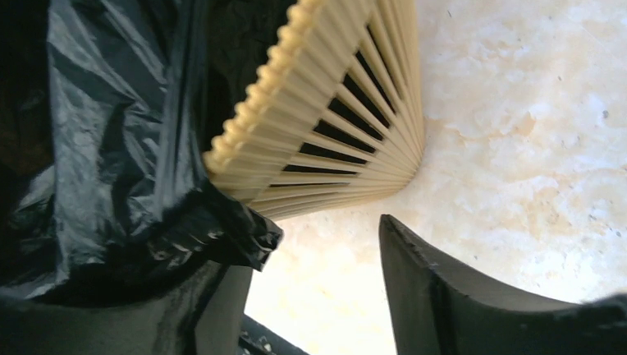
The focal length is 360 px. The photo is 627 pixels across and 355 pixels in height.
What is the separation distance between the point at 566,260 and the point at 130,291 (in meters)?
0.32

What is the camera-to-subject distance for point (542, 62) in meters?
0.29

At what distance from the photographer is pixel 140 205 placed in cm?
8.2

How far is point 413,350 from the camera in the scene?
94 mm

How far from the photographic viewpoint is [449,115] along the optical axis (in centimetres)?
32.2

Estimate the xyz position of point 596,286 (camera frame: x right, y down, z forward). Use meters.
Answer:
(0.220, 0.085, 0.267)

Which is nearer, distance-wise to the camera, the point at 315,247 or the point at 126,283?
the point at 126,283

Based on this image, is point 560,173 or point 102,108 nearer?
point 102,108

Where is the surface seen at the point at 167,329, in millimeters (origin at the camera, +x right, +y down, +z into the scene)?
(-27, 28, 67)

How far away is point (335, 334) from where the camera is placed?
35.3cm

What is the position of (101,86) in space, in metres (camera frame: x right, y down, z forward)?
(-0.050, -0.021, 0.084)

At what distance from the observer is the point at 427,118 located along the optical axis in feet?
1.08

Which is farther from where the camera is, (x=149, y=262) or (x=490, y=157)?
(x=490, y=157)

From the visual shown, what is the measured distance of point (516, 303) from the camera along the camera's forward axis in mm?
61

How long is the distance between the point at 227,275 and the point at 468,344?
0.07 metres

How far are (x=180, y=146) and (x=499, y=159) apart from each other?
0.964 feet

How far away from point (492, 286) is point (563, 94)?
0.28m

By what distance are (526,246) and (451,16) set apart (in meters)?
0.22

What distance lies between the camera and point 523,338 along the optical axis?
4.7 cm

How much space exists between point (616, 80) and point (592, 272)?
15.4cm

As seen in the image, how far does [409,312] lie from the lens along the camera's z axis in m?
0.10
